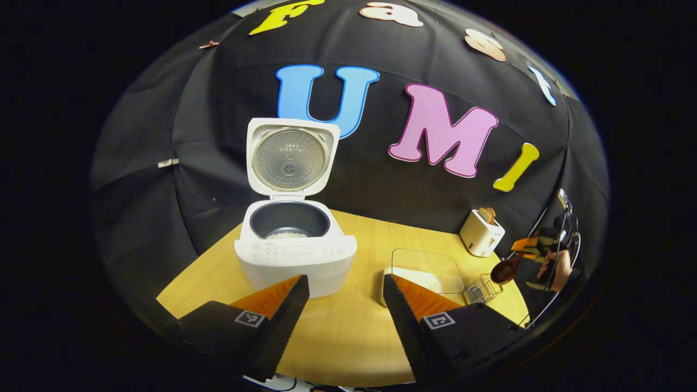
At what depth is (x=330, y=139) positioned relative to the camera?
17.31 inches

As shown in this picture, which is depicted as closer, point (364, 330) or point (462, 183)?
point (364, 330)

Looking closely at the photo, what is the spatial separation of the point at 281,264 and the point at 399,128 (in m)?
0.522

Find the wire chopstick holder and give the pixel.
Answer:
(481, 289)

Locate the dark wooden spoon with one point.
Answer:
[505,269]

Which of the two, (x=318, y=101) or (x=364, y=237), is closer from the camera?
(x=318, y=101)

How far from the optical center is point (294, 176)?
0.482 meters

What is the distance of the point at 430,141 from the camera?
0.494 m

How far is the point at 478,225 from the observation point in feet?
1.960

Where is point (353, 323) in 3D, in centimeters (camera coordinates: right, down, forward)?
(1.2, 31.1, 30.1)

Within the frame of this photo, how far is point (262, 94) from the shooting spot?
0.447 meters

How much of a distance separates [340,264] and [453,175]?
21.55 inches

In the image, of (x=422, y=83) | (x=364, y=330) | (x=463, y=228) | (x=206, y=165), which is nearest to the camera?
(x=364, y=330)

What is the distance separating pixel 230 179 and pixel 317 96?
551 mm

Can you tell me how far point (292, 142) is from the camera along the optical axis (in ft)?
1.346

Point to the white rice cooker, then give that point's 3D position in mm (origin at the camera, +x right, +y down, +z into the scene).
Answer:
(296,256), at (-83, 101, 261)

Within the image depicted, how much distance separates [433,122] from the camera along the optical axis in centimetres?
45.1

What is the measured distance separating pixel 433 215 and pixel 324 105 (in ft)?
2.145

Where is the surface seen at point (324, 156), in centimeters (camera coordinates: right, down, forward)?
(-6.5, -14.3, 47.1)

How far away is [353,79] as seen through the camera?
40.6 centimetres
